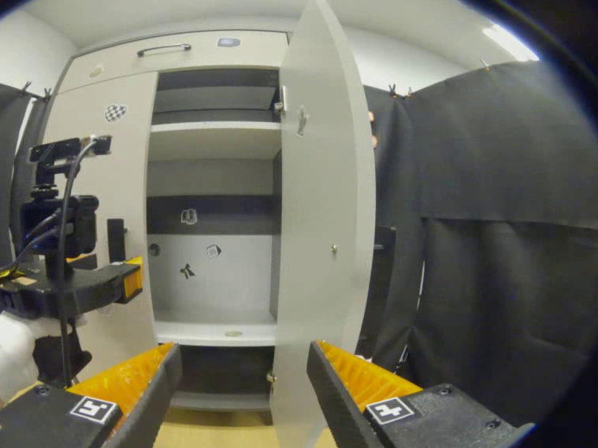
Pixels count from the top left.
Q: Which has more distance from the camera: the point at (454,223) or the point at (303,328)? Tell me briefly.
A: The more distant is the point at (454,223).
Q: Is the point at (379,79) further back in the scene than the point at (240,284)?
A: Yes
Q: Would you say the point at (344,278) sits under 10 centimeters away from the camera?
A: No
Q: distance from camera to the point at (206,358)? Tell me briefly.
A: Its depth is about 59.1 centimeters.
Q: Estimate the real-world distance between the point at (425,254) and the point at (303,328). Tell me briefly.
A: Somewhere around 98.5 centimeters.
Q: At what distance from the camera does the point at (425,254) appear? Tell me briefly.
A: The camera is 107.0 centimeters from the point at (425,254).
